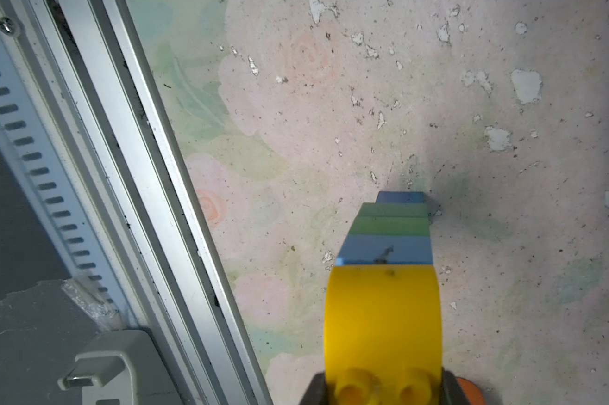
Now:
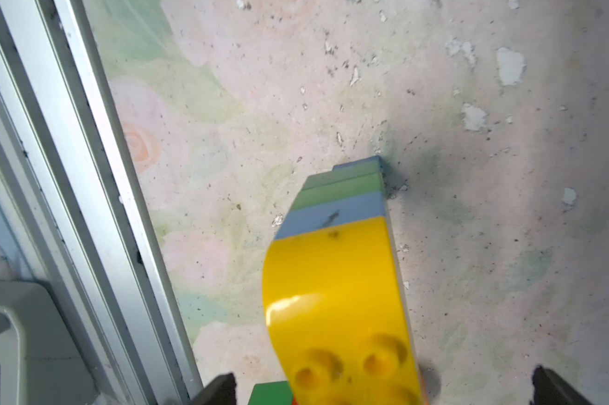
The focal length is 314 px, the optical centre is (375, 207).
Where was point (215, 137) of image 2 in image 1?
[268, 191]
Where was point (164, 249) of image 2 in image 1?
[235, 292]
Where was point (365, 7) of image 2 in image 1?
[382, 61]
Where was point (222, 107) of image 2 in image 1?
[272, 165]
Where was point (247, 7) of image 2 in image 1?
[284, 81]
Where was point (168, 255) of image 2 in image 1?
[239, 297]
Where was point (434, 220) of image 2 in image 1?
[472, 240]
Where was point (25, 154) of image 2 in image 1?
[128, 226]
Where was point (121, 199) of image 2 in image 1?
[199, 253]
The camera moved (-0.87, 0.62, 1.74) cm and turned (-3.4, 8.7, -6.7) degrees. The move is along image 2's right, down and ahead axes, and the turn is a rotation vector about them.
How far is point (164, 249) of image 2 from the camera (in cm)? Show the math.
Same point in image 1: (235, 292)
Lens distortion: small
Without the rotation = (235, 292) rotated by (3.4, -8.7, 6.7) degrees = (167, 258)
Parallax in y = 258 - 249 = 9 px, too small to triangulate
Estimated depth ≈ 23.0 cm
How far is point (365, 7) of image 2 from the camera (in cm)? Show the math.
Same point in image 1: (382, 61)
Lens distortion: small, but non-square pixels can throw off triangulation
Estimated depth ≈ 18.5 cm
